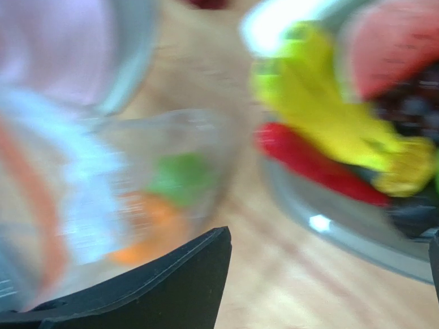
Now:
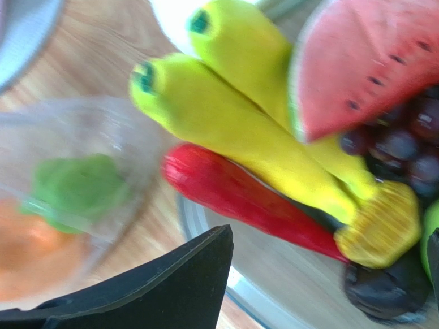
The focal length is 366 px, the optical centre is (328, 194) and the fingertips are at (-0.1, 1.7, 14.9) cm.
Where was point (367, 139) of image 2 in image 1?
[389, 106]
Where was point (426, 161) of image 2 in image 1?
[434, 115]
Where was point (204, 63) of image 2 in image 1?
[291, 60]
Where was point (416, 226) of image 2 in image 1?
[433, 161]
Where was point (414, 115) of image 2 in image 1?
[422, 84]
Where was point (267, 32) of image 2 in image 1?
[325, 39]
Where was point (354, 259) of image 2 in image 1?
[392, 192]
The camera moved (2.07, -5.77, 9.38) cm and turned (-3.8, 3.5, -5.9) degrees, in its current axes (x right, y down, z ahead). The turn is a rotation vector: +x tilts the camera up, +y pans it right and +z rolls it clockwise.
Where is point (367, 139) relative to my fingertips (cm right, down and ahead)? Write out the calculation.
Match in image 1: (389, 106)
Lens distortion: small
With the camera's turn undone = (389, 106) rotated by (3.8, -3.5, 5.9) degrees = (377, 87)
Disparity in y = 87 - 139 = -52 px
Pixels from centre = 87 - 194 = -107 px
Depth = (focal length * move down - pixels from centre * move ahead) / disparity = (366 * (-5.77) - (-107) * 9.38) / (-52) = (-2111.82 - (-1003.66)) / (-52) = -1108.16 / (-52) = 21.3 cm
Right of the camera = (x - centre x) * depth / focal length = (367 - 328) * 21.3 / 366 = 2.3 cm
Down from the camera = (y - centre y) * depth / focal length = (139 - 194) * 21.3 / 366 = -3.2 cm
From the fingertips = (right, down, depth) - fingertips = (2.3, -3.2, 21.3) - (-0.1, 1.7, 14.9) = (2.4, -4.9, 6.4) cm
Between the fingers? no
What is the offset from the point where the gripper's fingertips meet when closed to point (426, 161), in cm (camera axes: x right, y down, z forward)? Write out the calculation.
Match in image 1: (434, 115)
Lens distortion: small
With the camera's turn undone = (434, 115) rotated by (3.8, -3.5, 5.9) degrees = (420, 101)
Disparity in y = 101 - 161 = -60 px
Pixels from centre = 101 - 194 = -93 px
Depth = (focal length * move down - pixels from centre * move ahead) / disparity = (366 * (-5.77) - (-93) * 9.38) / (-60) = (-2111.82 - (-872.34)) / (-60) = -1239.48 / (-60) = 20.7 cm
Right of the camera = (x - centre x) * depth / focal length = (426 - 328) * 20.7 / 366 = 5.5 cm
Down from the camera = (y - centre y) * depth / focal length = (161 - 194) * 20.7 / 366 = -1.9 cm
From the fingertips = (right, down, depth) - fingertips = (5.5, -1.9, 20.7) - (-0.1, 1.7, 14.9) = (5.6, -3.6, 5.8) cm
Between the fingers? no
